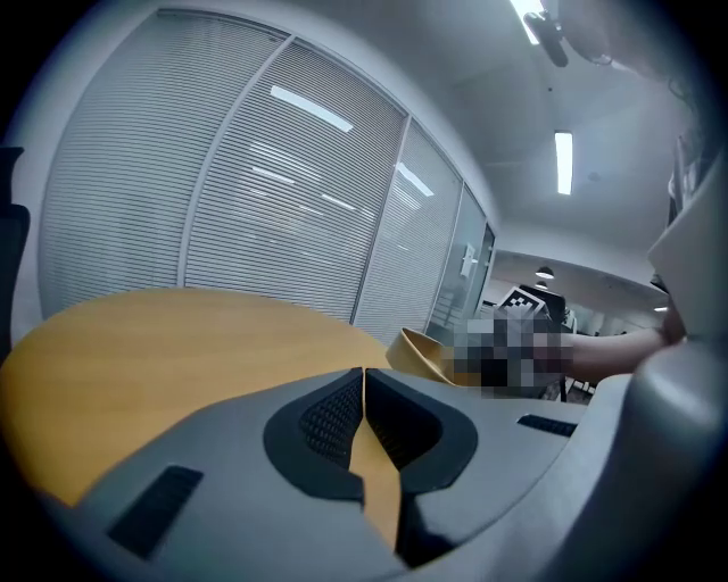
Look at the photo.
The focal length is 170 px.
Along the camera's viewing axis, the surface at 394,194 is one hundred thirty-eight centimetres out.
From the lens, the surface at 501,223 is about three hundred forty-eight centimetres away.
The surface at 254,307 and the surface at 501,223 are five hundred eleven centimetres apart.
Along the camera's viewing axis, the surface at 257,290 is ninety-three centimetres out.
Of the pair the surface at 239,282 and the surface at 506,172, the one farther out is the surface at 506,172.
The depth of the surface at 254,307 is sixty-five centimetres.
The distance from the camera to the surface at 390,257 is one hundred fifty-three centimetres.
